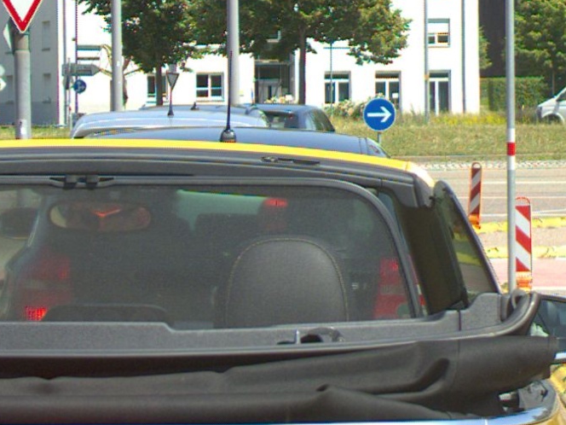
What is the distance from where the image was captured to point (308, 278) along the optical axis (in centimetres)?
464

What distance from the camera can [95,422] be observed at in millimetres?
3616

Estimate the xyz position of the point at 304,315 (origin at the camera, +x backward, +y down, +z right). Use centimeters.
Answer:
(-464, 16, 3)

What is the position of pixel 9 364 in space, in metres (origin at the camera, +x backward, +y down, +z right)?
(-3.92, 0.20, -0.37)

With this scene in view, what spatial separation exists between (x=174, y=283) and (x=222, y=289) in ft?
0.26

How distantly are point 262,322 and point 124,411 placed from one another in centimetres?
93

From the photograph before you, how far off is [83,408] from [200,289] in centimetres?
90

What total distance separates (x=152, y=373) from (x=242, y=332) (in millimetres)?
800

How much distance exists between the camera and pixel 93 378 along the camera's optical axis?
3.84m

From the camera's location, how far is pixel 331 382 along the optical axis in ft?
12.6

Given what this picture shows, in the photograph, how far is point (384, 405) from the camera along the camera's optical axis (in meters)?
3.74

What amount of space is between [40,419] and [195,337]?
0.97 metres

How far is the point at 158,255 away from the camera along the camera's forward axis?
466 cm

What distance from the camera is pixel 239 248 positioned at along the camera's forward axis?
465 centimetres

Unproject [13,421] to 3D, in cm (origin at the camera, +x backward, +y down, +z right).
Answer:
(-372, 26, -34)

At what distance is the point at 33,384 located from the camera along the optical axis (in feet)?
12.6

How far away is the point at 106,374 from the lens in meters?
3.83
